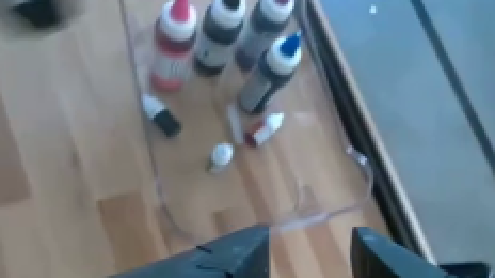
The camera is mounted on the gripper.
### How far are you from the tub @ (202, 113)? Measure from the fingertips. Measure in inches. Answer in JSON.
{"estimate_in": 12.3}

